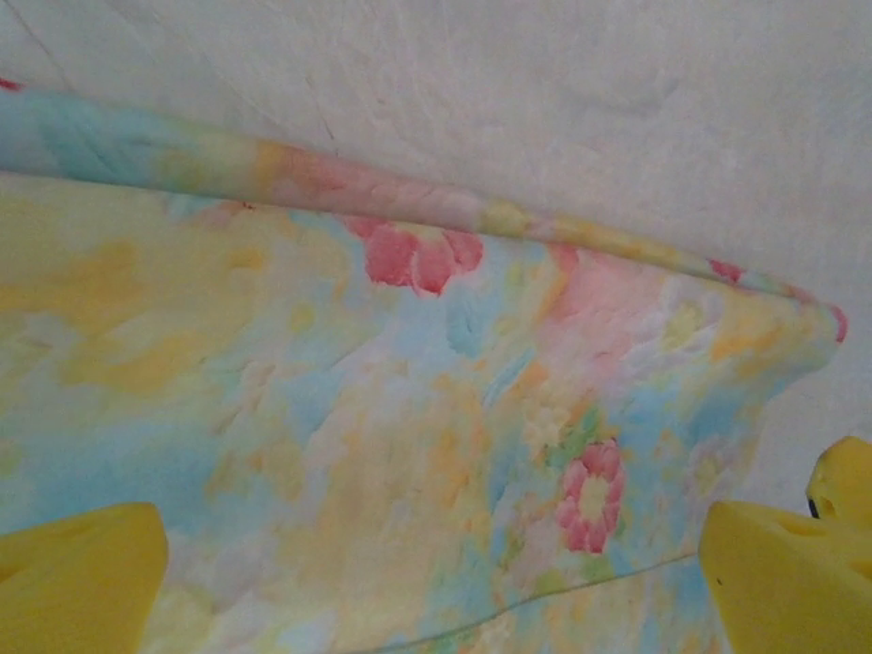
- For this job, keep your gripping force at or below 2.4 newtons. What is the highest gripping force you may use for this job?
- 2.4 newtons
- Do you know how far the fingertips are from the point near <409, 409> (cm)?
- approx 6.6 centimeters
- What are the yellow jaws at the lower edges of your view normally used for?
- They are used for gripping and holding objects.
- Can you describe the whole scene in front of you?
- A soft, multicoloured fabric with a floral print lies on a plain pale surface, with its upper edge folded or rolled over. The print mixes yellow, blue and pink patches with some darker pink flowers. Parts of a yellow gripper show at the lower left and lower right.
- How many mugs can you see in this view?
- None
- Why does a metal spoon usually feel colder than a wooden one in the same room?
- Metal conducts heat away from your skin faster than wood does.
